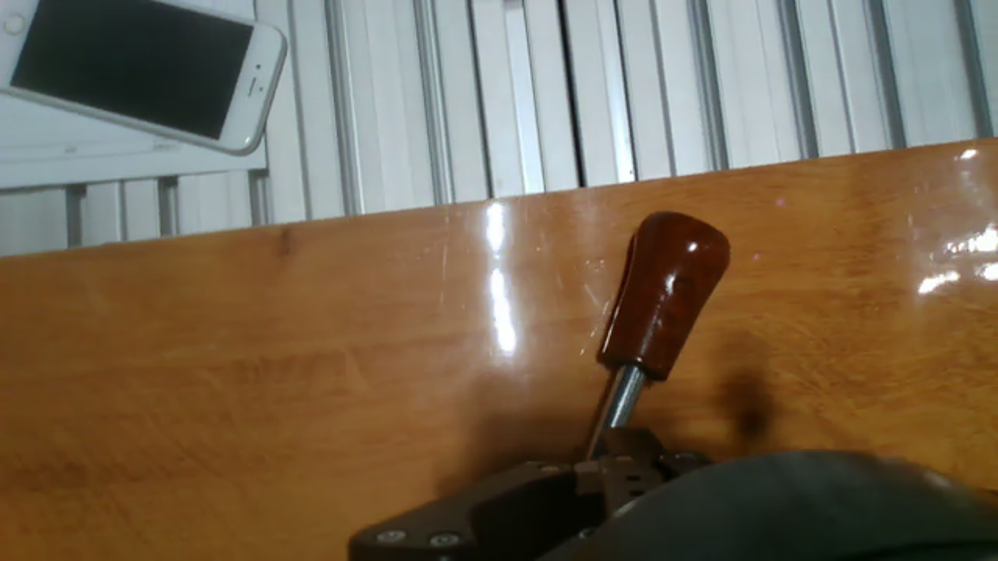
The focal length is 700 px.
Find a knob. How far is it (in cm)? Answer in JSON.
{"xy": [666, 293], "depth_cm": 30.3}
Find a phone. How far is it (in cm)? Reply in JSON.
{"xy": [141, 66], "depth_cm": 34.9}
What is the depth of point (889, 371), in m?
0.341
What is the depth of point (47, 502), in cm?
33.1
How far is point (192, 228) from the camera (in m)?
0.349
